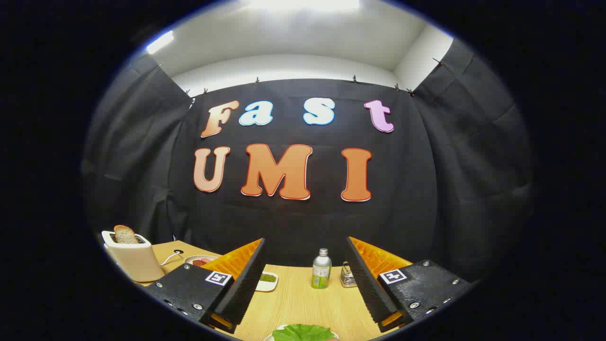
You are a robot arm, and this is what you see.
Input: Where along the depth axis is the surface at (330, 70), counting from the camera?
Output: 108.8 cm.
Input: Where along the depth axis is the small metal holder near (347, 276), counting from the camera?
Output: 40.1 cm.
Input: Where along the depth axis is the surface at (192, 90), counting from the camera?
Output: 112.7 cm.
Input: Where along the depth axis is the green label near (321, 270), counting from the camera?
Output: 40.4 cm.
